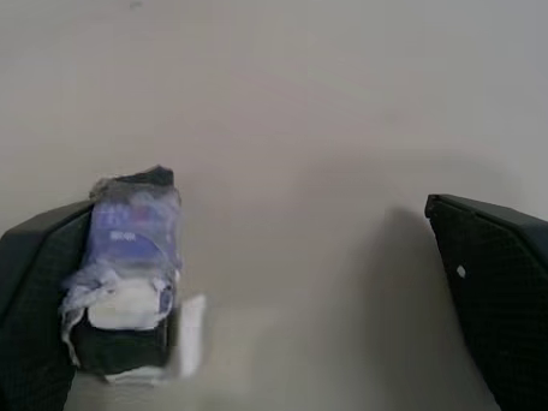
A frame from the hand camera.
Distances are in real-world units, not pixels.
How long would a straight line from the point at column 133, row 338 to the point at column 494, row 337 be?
6.0 cm
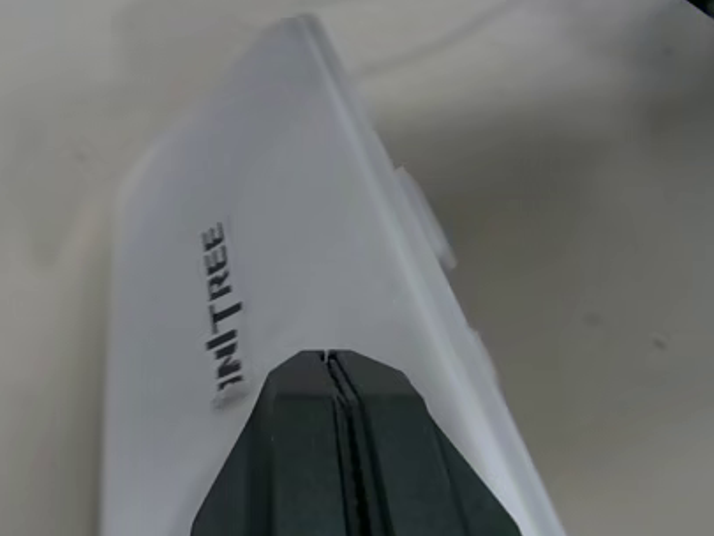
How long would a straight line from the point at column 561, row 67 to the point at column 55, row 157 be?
20.7 cm
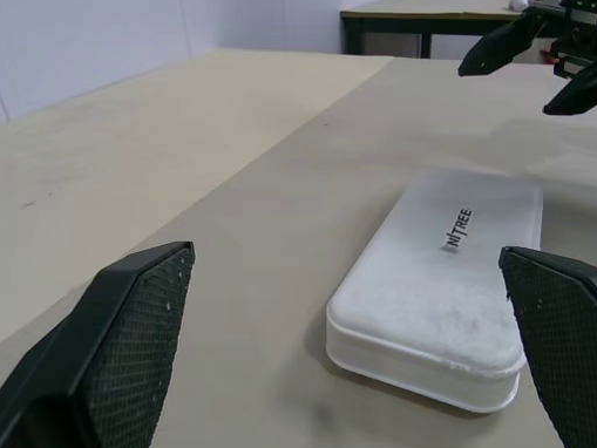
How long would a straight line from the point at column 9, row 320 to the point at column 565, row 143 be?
46.1 cm
